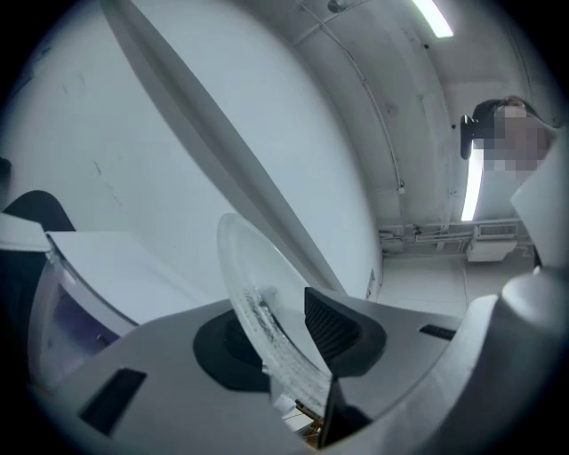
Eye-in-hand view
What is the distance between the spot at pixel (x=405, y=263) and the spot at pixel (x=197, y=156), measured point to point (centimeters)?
It's about 369.4 cm.
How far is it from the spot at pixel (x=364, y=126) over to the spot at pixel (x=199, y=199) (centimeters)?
About 203.0 cm.
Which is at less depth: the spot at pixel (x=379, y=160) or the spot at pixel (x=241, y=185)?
Looks like the spot at pixel (x=241, y=185).
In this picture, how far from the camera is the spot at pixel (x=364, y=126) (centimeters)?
Its depth is about 137.8 cm.
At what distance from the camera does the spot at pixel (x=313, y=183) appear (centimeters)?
Depth: 82.9 cm.
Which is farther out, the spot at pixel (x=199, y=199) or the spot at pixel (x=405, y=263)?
The spot at pixel (x=405, y=263) is further.
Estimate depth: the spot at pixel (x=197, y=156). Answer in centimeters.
50.5 cm or so.
